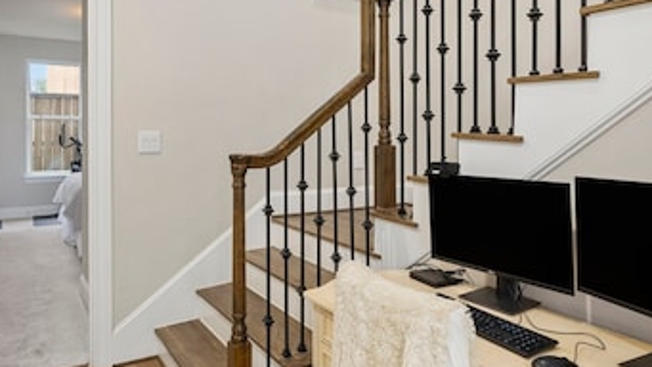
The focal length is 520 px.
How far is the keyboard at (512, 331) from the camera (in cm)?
145.9
